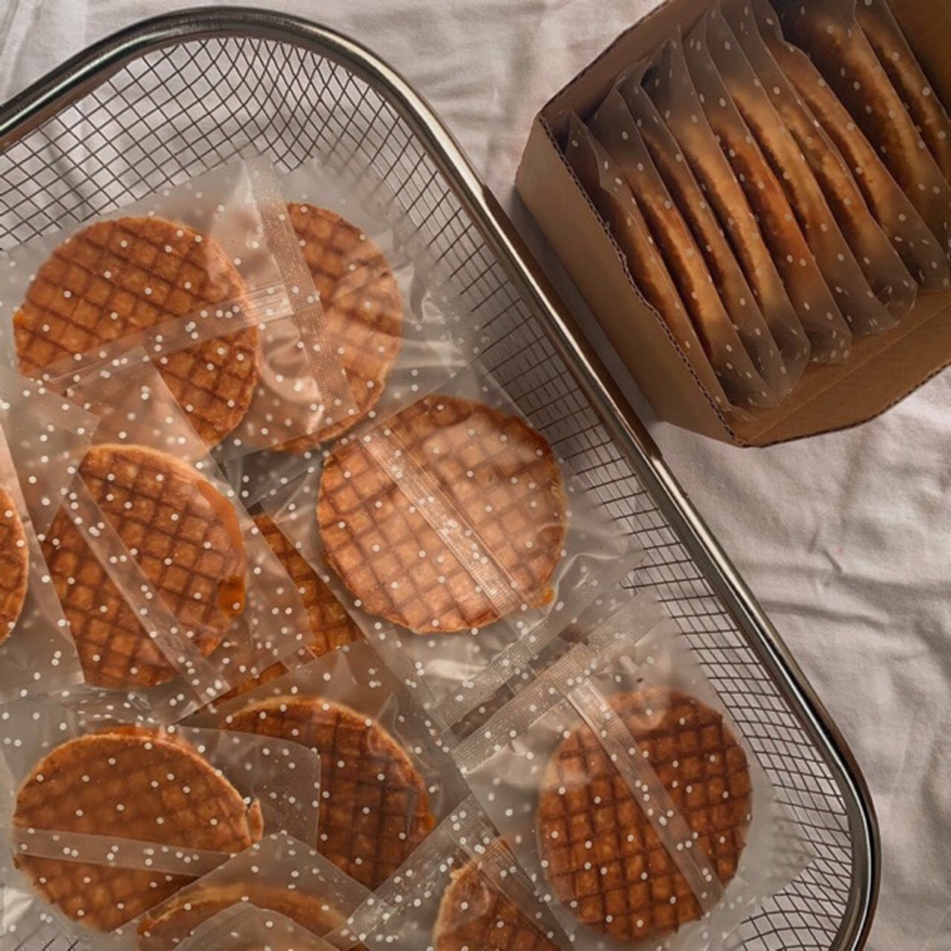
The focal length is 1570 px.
The caramel waffle cookie at (620,829) is how far from the camera? Answer in a sentence. The scene depth at the caramel waffle cookie at (620,829) is 495 mm.
The spot at (431,578) is how far from the camera? Answer in a sentence. The scene depth at the spot at (431,578) is 492 mm.
The spot at (275,396) is how far from the camera? Answer in a sentence. The scene depth at the spot at (275,396) is 493 mm.
The spot at (669,106) is how far from the camera? Answer in a sentence. The scene depth at the spot at (669,106) is 450 mm.
